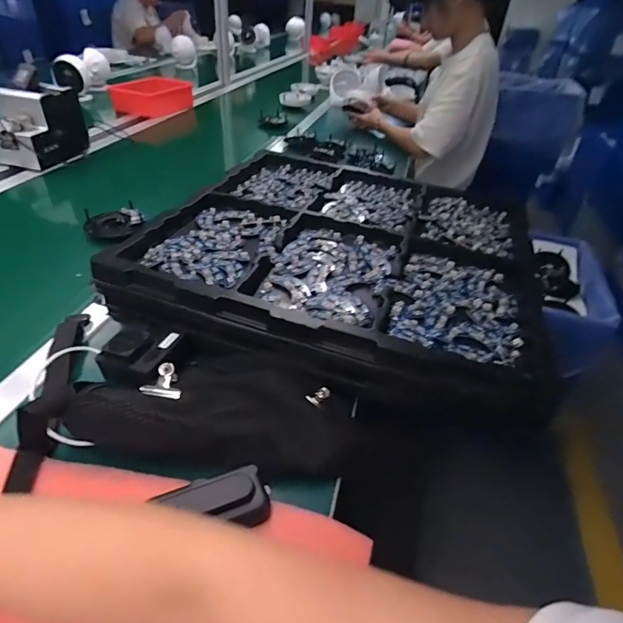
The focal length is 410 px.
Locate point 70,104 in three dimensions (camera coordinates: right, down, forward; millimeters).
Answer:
(-559, -479, 960)

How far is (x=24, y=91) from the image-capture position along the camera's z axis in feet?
2.943

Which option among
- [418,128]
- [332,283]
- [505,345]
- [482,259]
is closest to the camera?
[505,345]

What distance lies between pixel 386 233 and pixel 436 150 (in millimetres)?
727

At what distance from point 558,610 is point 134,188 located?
1.470m

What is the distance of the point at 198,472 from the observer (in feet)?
1.286

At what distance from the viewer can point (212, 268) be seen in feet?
1.755

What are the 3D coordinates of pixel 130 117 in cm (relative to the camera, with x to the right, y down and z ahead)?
(-58.8, -62.9, 134.5)

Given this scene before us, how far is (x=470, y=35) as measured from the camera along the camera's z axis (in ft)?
3.994

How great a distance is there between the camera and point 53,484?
36.3cm

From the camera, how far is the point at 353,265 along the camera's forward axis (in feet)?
1.840

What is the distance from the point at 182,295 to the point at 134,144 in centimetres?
105.6

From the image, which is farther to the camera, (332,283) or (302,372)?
(332,283)

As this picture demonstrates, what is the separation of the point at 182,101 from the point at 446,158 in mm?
945

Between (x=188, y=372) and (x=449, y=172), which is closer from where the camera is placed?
(x=188, y=372)

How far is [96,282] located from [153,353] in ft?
0.419

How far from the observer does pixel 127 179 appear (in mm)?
1322

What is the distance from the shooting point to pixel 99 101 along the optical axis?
1.571 metres

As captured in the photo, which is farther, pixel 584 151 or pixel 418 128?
pixel 584 151

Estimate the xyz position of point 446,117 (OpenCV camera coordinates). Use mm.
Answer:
(376, -539, 1153)

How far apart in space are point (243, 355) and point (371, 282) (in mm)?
189

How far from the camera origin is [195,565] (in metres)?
0.224

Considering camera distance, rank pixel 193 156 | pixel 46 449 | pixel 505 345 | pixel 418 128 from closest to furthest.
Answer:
pixel 46 449 → pixel 505 345 → pixel 418 128 → pixel 193 156
